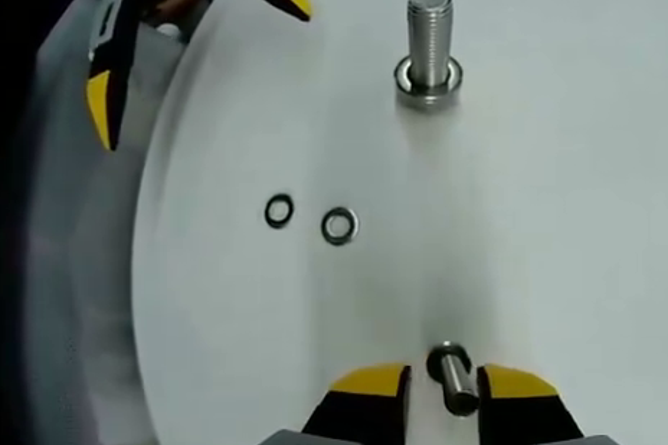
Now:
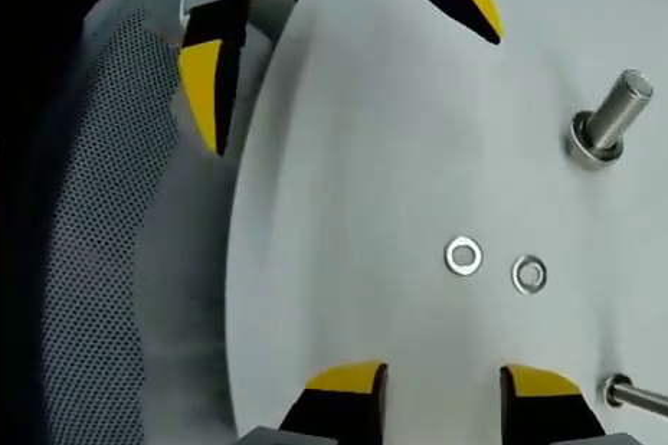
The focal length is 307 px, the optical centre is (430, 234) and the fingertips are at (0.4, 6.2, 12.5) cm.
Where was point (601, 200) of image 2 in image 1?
[446, 149]
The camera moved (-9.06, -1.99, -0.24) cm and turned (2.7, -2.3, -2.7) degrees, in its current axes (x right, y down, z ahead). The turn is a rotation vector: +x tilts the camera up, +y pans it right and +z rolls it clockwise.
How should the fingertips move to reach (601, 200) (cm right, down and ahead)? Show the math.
Same point in image 1: (446, 149)
Lens distortion: too large to triangulate
Depth ≈ 16.4 cm
Right of the camera ≈ 10.3 cm
Down from the camera ≈ -2.0 cm
From the fingertips = (right, down, depth) - fingertips = (10.3, -2.0, 16.4) - (0.4, 6.2, 12.5) = (9.9, -8.2, 3.9) cm
Between the fingers? no
